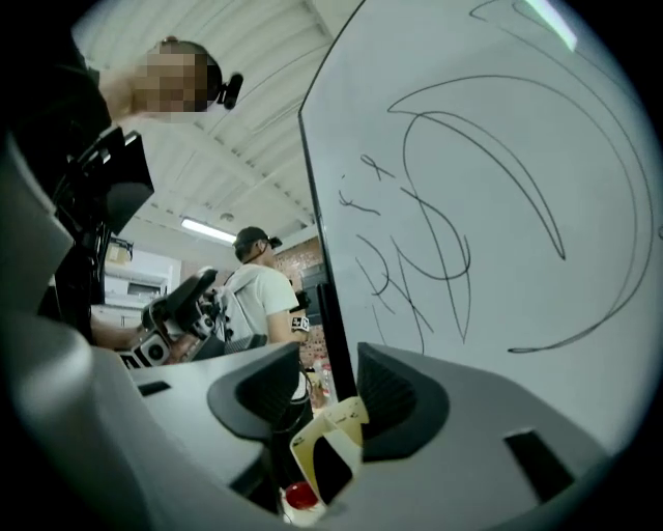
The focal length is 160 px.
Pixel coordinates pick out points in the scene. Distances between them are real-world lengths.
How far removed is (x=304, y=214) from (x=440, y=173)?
9.276 ft

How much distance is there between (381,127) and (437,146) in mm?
76

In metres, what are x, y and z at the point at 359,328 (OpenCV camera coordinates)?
(0.036, 0.076, 0.173)

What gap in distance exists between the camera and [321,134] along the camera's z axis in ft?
0.813

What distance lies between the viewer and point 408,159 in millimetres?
109

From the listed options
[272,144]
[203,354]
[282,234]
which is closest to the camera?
[203,354]

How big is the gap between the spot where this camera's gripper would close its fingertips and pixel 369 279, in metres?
0.080

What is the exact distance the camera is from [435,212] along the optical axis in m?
0.096

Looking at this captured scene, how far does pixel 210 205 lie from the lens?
2.038m

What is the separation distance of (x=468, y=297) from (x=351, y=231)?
0.443 ft

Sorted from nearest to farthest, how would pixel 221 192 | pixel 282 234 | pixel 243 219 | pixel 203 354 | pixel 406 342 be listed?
1. pixel 406 342
2. pixel 203 354
3. pixel 221 192
4. pixel 243 219
5. pixel 282 234

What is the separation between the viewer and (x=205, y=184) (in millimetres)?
1654

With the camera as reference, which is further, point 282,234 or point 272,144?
point 282,234

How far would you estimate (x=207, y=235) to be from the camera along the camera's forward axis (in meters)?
2.458

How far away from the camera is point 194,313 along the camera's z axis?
15.9 cm

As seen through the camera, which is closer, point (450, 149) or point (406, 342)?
point (450, 149)

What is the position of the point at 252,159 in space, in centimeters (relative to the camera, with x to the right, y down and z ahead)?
(-94.2, -127.6, 158.1)

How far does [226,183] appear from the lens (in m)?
1.766

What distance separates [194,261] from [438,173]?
381.3cm

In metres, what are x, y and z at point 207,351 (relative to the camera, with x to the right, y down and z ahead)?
(-0.160, 0.115, 0.157)

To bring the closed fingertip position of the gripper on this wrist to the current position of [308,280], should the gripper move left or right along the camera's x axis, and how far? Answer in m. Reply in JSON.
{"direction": "left", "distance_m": 0.257}

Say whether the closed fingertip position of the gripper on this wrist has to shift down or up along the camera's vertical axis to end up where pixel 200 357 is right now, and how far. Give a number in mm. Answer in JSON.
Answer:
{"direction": "down", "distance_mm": 66}

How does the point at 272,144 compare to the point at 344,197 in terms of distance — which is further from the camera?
the point at 272,144

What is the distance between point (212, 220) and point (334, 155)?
3.016 m

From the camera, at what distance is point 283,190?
87.19 inches

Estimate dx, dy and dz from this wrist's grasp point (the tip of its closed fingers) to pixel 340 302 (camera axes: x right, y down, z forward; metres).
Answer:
(0.022, 0.000, 0.101)

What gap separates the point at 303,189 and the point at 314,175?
7.494ft
